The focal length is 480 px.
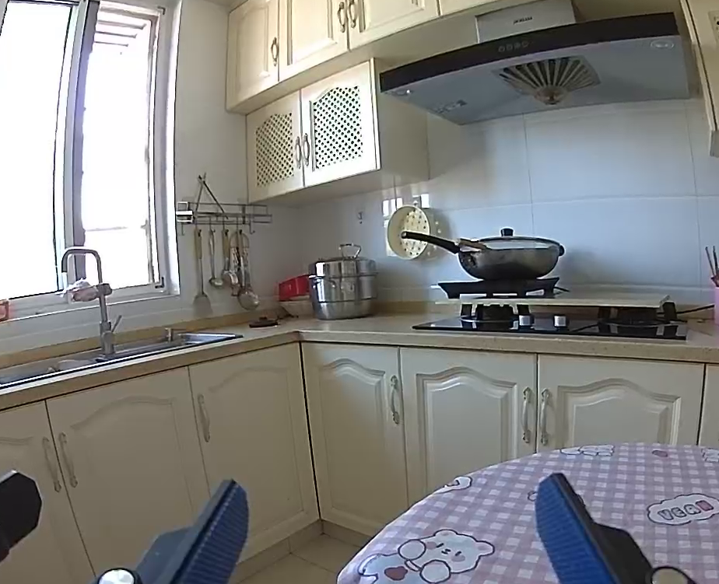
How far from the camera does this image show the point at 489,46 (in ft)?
3.821

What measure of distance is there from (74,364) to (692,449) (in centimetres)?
148.1

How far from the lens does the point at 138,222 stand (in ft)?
6.268

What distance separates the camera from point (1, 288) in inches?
55.66

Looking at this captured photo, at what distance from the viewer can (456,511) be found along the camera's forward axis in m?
0.463

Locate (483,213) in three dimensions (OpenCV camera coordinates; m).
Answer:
(0.462, -0.304, 1.759)

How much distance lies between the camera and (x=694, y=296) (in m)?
1.263

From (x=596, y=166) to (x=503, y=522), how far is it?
1.403m

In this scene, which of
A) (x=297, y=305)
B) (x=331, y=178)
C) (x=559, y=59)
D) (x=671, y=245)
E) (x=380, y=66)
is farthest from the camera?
(x=297, y=305)

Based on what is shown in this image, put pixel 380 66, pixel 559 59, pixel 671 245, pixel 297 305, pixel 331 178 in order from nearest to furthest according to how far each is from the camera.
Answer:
1. pixel 559 59
2. pixel 671 245
3. pixel 380 66
4. pixel 331 178
5. pixel 297 305

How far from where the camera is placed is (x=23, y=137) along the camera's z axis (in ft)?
4.838

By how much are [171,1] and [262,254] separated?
53.21 inches

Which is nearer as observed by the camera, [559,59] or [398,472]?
[559,59]

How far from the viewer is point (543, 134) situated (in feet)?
5.183

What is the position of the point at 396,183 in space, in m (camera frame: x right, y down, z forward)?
(0.145, -0.445, 1.919)

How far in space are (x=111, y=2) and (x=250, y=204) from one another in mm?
1219

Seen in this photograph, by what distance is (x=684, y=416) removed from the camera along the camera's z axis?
2.773 ft

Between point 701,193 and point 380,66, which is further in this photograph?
point 380,66

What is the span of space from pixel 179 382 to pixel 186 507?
1.200 feet

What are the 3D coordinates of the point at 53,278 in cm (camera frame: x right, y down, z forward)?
(-117.7, -9.5, 158.0)

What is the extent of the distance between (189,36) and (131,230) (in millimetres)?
929

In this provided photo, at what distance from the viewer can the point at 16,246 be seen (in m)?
1.465
